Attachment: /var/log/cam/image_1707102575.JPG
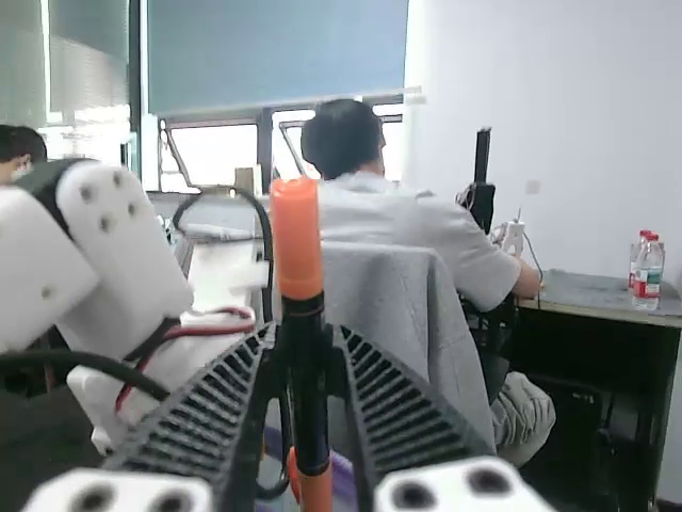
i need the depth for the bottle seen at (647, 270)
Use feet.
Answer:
That's 4.7 feet.
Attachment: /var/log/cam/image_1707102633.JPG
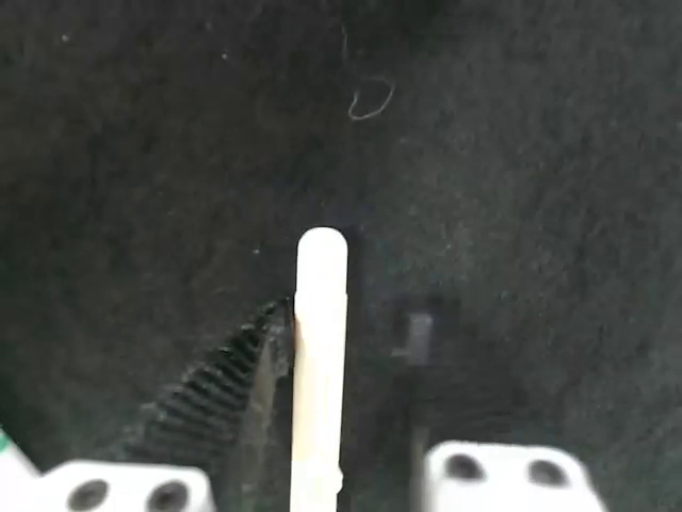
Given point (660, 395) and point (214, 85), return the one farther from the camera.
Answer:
Point (660, 395) lies farther out.
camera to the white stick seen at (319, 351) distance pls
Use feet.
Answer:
It's roughly 0.4 feet from the lens.
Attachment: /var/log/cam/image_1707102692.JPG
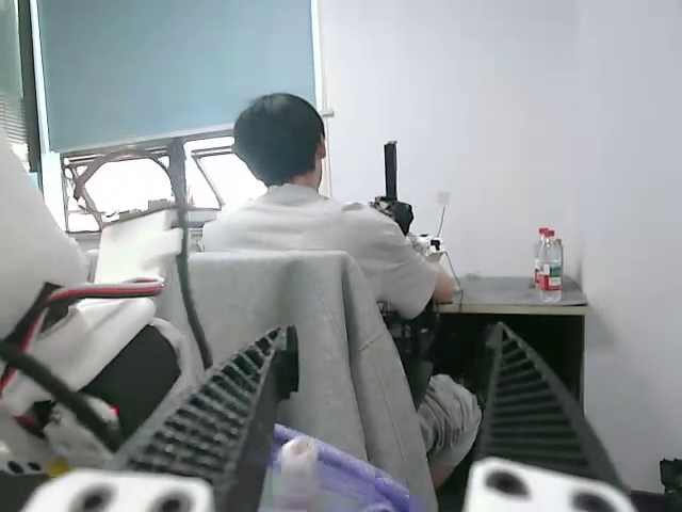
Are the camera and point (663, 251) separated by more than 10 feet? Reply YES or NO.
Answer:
NO
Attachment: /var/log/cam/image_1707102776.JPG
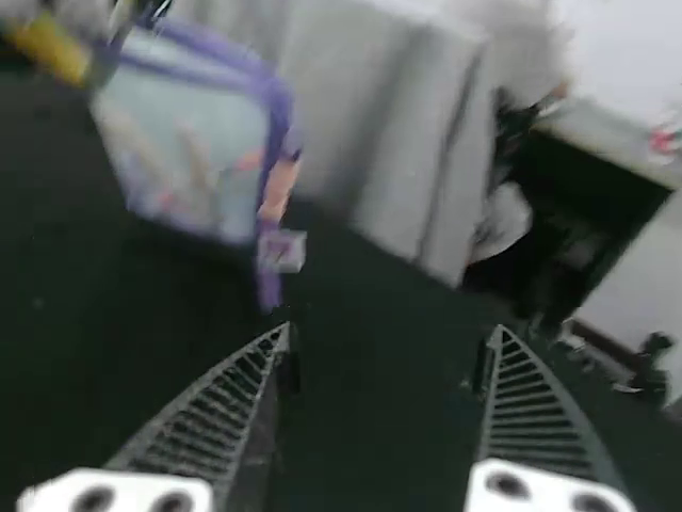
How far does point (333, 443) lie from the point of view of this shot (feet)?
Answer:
About 1.0 feet from the camera.
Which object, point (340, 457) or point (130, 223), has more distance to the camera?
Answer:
Point (130, 223) is deeper.
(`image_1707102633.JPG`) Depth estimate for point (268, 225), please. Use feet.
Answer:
I'd estimate 0.4 feet.
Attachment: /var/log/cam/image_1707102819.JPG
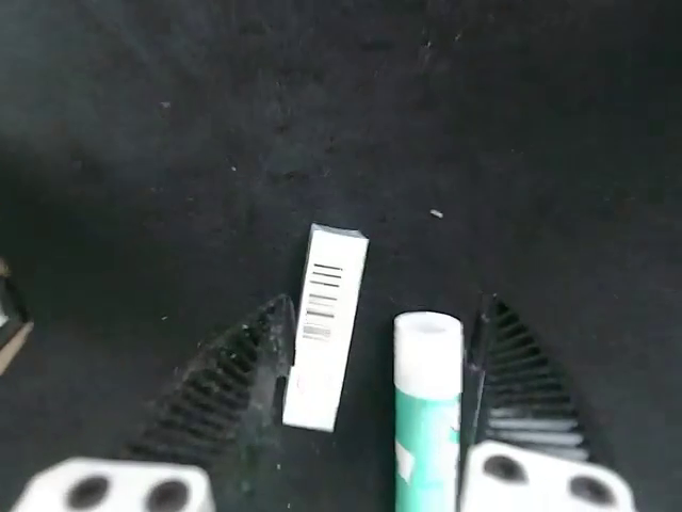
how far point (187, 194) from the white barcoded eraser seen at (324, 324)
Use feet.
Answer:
0.2 feet
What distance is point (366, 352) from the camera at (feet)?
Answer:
Point (366, 352) sits about 0.5 feet away.
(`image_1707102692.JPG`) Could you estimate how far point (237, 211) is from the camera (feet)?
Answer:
The depth is 3.4 feet.
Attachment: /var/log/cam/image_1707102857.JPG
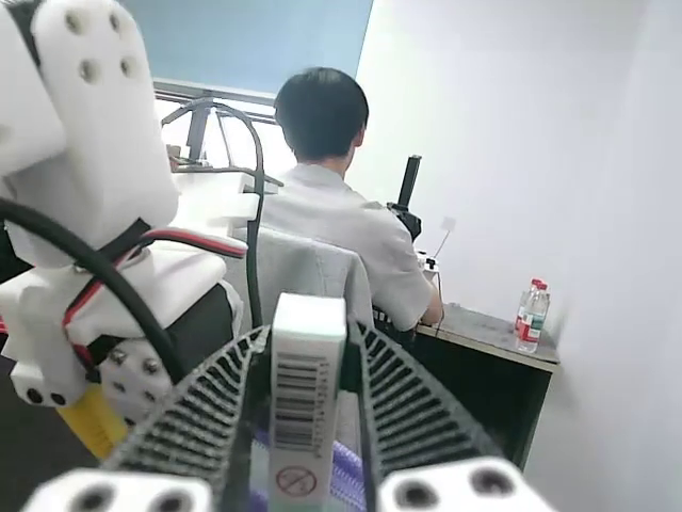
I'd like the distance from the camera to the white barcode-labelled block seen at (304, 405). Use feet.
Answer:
About 0.4 feet.
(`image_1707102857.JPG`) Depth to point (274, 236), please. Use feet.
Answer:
2.3 feet from the camera.
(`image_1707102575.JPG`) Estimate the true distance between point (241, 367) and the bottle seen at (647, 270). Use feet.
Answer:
Looks like 5.3 feet.
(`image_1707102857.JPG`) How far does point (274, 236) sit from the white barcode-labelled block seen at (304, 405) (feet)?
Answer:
Roughly 1.9 feet.
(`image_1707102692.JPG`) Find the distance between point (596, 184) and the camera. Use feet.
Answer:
Its depth is about 5.2 feet.
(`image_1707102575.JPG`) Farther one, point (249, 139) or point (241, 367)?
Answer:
Point (249, 139) is further.
